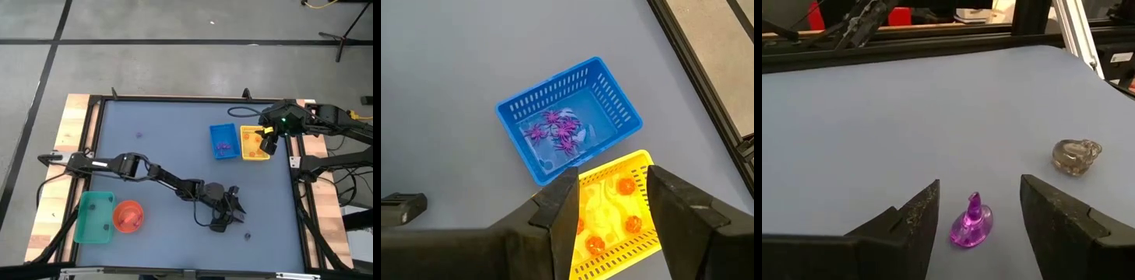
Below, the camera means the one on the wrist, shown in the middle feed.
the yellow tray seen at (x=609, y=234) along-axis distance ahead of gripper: 0.170 m
